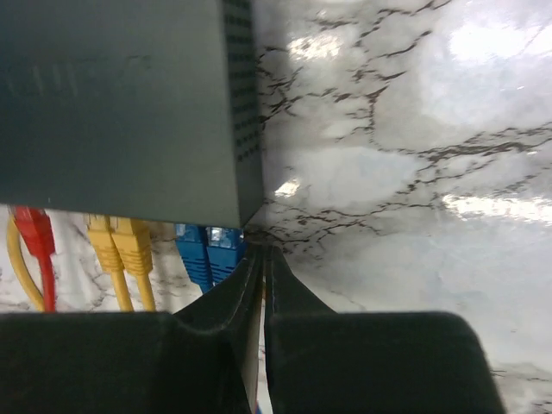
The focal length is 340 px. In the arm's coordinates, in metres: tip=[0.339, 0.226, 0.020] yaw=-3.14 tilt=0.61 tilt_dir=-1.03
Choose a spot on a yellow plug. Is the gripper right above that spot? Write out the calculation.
Yellow plug: at (131, 232)
Spot straight below the gripper: (267, 249)
Offset right in the image ~ -0.055 m
Offset up in the image ~ 0.009 m
Image right, in the arm's axes = (cos(yaw), sin(yaw)) = (cos(-3.14), sin(-3.14)) = (-1.000, -0.002)
Image up, in the arm's axes = (-sin(yaw), cos(yaw)) = (0.002, -1.000)
Move = offset right * image right + offset up * image up = -0.055 * (-1.000, -0.002) + 0.009 * (0.002, -1.000) = (0.055, -0.009) m
New position = tip + move = (0.339, 0.226) + (0.055, -0.009) = (0.394, 0.217) m
Length of the move = sqrt(0.055**2 + (-0.009)**2) = 0.056 m
Lined up (within 0.02 m)? 0.056 >= 0.02, so no
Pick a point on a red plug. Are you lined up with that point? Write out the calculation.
Red plug: at (33, 224)
Spot straight below the gripper: (267, 249)
Offset right in the image ~ -0.120 m
Offset up in the image ~ 0.004 m
Image right, in the arm's axes = (cos(yaw), sin(yaw)) = (cos(-3.14), sin(-3.14)) = (-1.000, -0.002)
Image up, in the arm's axes = (-sin(yaw), cos(yaw)) = (0.002, -1.000)
Move = offset right * image right + offset up * image up = -0.120 * (-1.000, -0.002) + 0.004 * (0.002, -1.000) = (0.120, -0.004) m
New position = tip + move = (0.339, 0.226) + (0.120, -0.004) = (0.459, 0.222) m
Length of the move = sqrt(0.120**2 + (-0.004)**2) = 0.120 m
Lined up (within 0.02 m)? 0.120 >= 0.02, so no
